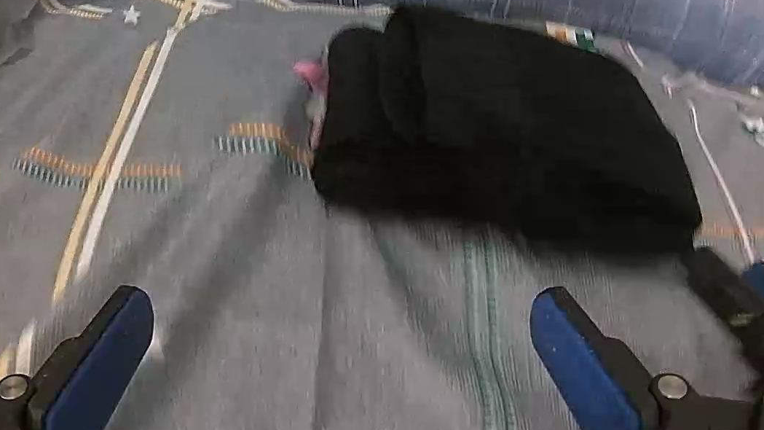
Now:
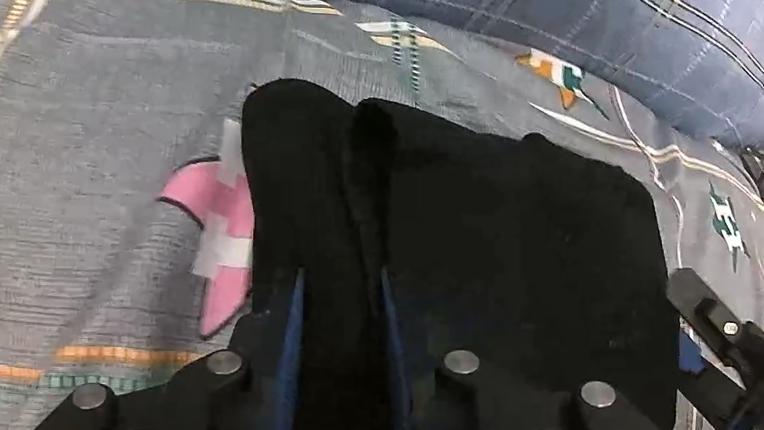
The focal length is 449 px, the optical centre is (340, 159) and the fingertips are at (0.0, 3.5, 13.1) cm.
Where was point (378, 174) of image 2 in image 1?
[411, 43]
